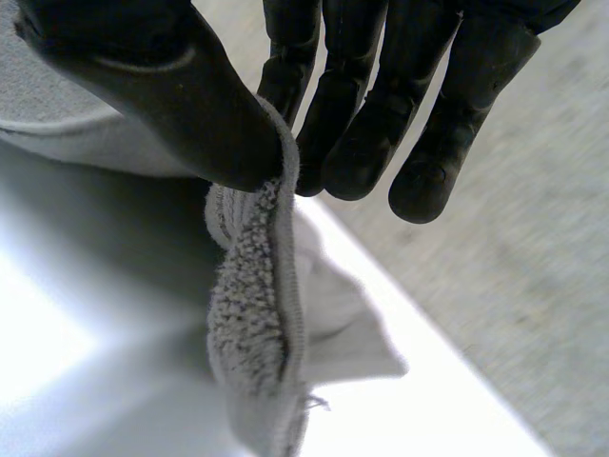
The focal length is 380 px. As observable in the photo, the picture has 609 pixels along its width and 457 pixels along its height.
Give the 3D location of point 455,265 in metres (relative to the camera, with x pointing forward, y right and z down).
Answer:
(0.611, 0.252, 0.065)

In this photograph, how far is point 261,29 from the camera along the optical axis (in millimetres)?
722

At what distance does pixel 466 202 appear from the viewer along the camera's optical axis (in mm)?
585

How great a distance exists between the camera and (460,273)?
2.001 ft

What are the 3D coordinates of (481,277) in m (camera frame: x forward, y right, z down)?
(0.595, 0.288, 0.083)

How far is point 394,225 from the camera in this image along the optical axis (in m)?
0.647

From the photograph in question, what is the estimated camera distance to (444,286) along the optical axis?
2.053ft

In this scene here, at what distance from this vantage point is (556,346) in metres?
0.563

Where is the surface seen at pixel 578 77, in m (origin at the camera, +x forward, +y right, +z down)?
(0.500, 0.373, -0.199)

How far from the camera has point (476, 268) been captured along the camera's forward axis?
0.596 meters

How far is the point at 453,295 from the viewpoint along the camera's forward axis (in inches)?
24.50

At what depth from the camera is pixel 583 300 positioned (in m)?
0.535
